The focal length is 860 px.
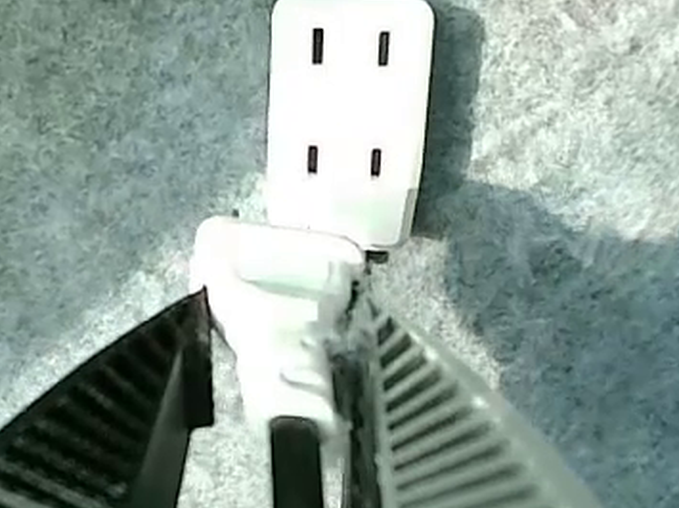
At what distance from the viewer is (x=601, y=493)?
0.209 metres

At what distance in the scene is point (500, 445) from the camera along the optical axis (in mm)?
98

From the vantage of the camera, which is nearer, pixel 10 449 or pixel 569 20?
pixel 10 449

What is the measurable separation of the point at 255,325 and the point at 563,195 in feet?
0.293

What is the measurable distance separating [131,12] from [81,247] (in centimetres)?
5.4

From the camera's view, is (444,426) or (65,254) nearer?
(444,426)

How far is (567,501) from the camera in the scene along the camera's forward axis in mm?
89

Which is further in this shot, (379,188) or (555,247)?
(555,247)

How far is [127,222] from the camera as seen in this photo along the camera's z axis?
0.190m

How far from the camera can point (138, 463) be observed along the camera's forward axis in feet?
0.315

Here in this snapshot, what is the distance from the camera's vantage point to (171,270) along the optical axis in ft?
0.633

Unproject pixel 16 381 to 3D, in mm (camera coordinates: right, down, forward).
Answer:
(-76, 30, 202)

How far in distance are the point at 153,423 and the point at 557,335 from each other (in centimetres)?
11.7

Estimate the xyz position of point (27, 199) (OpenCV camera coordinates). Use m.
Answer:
(-0.070, -0.012, 0.188)

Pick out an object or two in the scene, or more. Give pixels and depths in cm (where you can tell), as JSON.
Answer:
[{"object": "outlet block", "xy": [352, 102], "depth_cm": 16.1}, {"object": "white plug", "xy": [278, 274]}]

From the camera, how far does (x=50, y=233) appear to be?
0.191 m

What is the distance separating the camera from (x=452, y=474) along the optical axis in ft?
0.313

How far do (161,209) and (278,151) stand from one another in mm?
38
